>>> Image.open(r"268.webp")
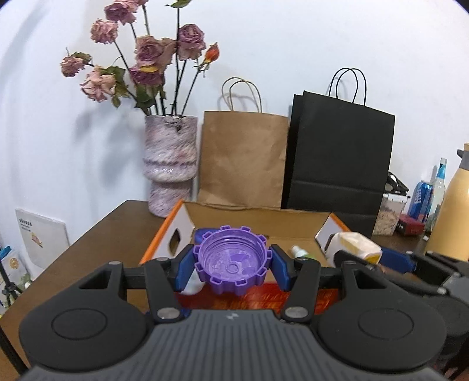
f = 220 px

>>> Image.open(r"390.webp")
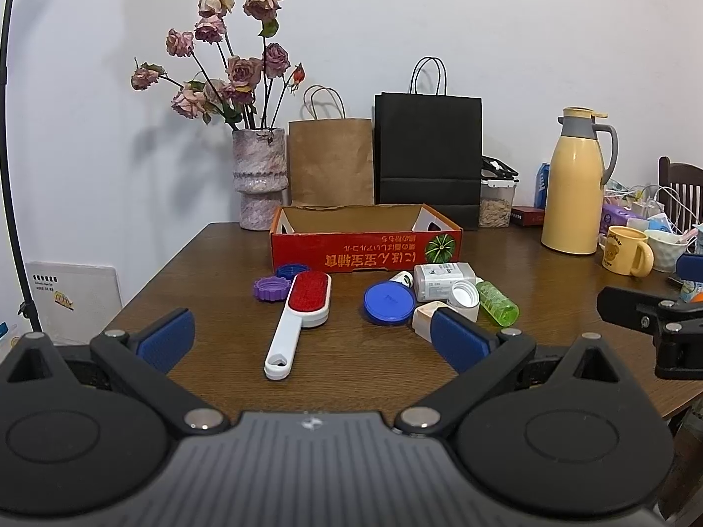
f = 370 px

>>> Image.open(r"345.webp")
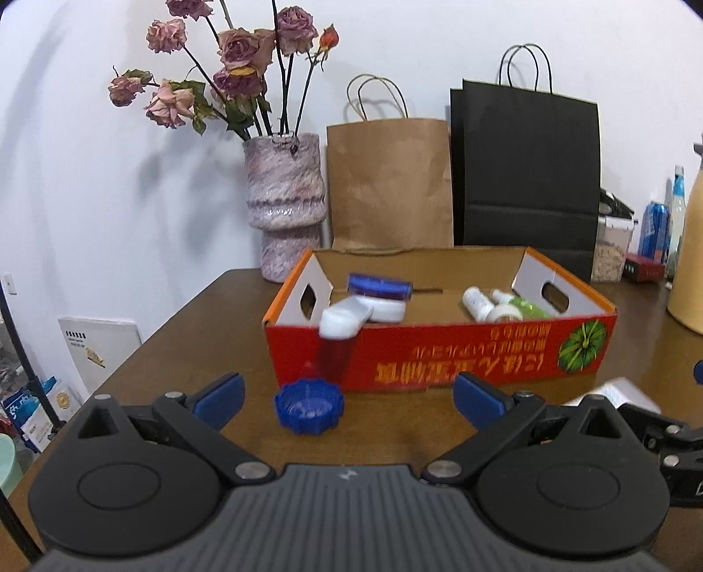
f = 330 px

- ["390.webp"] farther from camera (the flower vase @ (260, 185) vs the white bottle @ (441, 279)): The flower vase
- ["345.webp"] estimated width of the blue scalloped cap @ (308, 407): 5 centimetres
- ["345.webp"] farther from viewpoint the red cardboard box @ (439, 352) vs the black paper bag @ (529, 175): The black paper bag
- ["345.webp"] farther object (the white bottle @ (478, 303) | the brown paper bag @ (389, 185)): The brown paper bag
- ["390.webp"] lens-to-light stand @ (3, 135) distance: 60 centimetres
